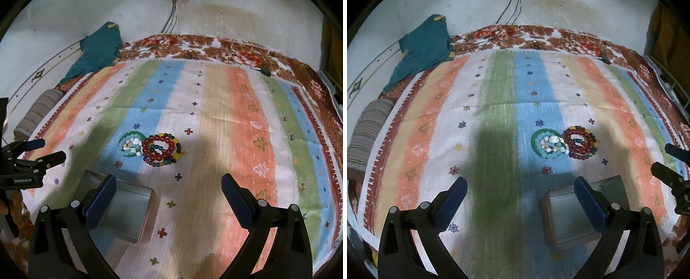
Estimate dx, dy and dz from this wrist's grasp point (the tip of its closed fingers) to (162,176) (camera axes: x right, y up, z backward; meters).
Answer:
(-0.018, -0.037, -0.131)

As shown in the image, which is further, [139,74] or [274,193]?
[139,74]

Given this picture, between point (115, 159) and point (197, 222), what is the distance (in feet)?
0.744

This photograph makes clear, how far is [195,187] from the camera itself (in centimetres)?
23.8

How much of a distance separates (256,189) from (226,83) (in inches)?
14.99

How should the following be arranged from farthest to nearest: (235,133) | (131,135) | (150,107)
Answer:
(150,107) → (131,135) → (235,133)

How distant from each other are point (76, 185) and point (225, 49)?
3.059 ft

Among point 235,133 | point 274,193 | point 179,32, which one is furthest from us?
point 179,32

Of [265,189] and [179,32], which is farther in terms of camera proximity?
[179,32]

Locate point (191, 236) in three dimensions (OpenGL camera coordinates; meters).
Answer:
(0.034, -0.165, -0.182)

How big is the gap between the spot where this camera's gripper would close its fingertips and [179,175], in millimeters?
133

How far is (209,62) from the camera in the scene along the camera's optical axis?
560 millimetres

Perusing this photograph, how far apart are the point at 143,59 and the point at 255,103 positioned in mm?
616

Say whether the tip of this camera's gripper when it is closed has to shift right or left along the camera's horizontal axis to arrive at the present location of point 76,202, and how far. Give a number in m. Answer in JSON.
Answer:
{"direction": "left", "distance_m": 0.062}

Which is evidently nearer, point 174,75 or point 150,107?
point 150,107

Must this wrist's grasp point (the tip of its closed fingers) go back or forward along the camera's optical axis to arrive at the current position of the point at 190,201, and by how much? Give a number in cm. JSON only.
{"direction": "forward", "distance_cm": 9.3}

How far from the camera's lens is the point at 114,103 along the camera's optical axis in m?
0.420

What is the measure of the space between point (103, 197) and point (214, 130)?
0.285 m

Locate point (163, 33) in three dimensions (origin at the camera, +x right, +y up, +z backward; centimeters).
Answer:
(-5.2, 77.1, -72.9)

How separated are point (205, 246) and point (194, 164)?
16.6 cm

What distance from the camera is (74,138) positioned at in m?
0.339

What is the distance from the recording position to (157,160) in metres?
0.280

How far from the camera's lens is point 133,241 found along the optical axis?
0.132 metres

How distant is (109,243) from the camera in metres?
0.167

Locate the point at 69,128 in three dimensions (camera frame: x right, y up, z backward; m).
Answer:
(-0.366, 0.043, -0.373)

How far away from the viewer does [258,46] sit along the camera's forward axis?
0.579m

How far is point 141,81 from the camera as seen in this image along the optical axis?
0.488m
